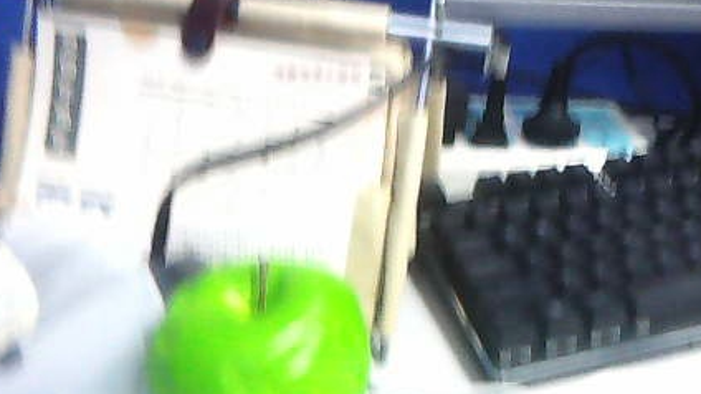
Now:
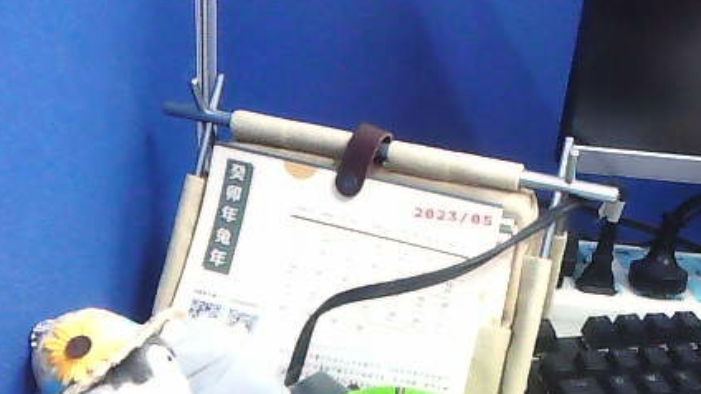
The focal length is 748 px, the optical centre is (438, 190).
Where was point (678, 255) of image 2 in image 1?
[571, 108]
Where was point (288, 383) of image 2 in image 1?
[151, 264]
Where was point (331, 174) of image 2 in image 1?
[176, 41]
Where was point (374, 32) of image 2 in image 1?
out of view
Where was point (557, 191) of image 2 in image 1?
[428, 43]
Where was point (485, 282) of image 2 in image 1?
[360, 143]
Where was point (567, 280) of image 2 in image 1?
[458, 140]
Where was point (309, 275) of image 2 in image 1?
[167, 151]
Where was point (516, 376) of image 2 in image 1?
[400, 237]
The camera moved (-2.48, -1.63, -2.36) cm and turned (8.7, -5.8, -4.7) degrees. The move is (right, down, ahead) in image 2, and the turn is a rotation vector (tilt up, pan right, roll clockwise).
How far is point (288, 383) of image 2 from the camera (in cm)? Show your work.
Same point in image 1: (151, 264)
Lens distortion: small
Without the rotation = (151, 264) rotated by (-8.7, 5.8, 4.7) degrees = (220, 356)
Disparity in x = 220 - 288 = -68 px
Pixels from centre = 220 - 438 = -218 px
Depth = (focal length × move right - pixels from centre × move ahead) / disparity = (748 × (-2.48) - (-218) × (-2.36)) / (-68) = (-1855.04 - 514.48) / (-68) = -2369.52 / (-68) = 34.8 cm
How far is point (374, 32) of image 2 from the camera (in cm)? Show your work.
Same point in image 1: out of view, so can't triangulate
Estimated depth ≈ 54.6 cm
